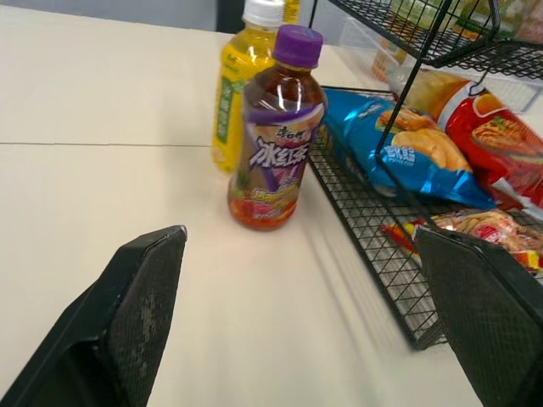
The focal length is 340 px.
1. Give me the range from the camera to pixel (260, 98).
The camera is 0.217 m from pixel (260, 98).
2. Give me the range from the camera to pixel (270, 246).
The camera is 0.274 m from pixel (270, 246).
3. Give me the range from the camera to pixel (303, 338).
The camera is 0.221 m from pixel (303, 338).
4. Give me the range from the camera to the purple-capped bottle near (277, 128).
The camera is 0.218 m from the purple-capped bottle near (277, 128).
